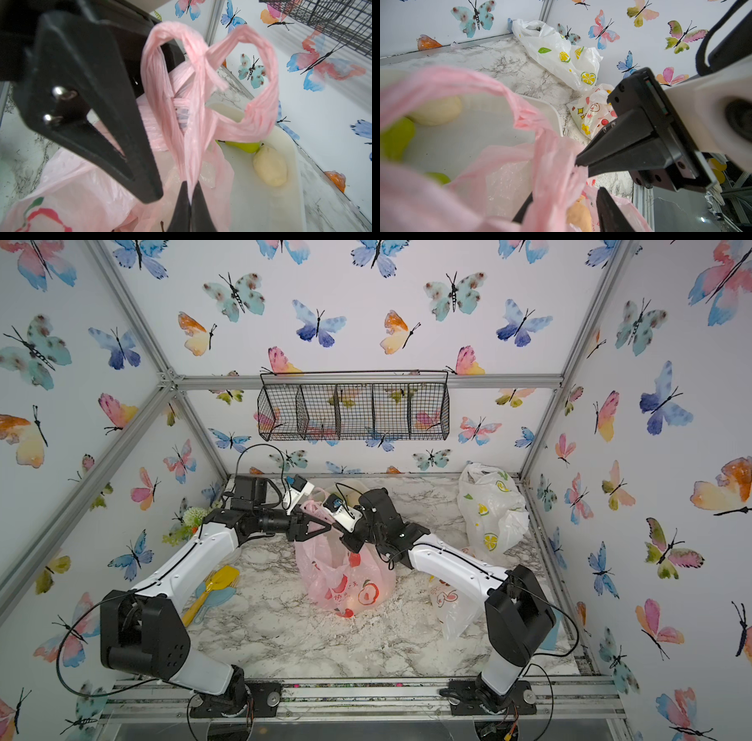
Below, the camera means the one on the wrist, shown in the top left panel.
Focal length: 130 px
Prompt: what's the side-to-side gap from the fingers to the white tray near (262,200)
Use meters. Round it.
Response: right by 0.17 meters

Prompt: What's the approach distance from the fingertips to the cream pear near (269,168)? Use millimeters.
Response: ~146 millimeters

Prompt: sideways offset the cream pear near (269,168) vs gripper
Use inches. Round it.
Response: right by 7 inches

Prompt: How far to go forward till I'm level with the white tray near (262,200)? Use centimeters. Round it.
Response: ~13 centimeters

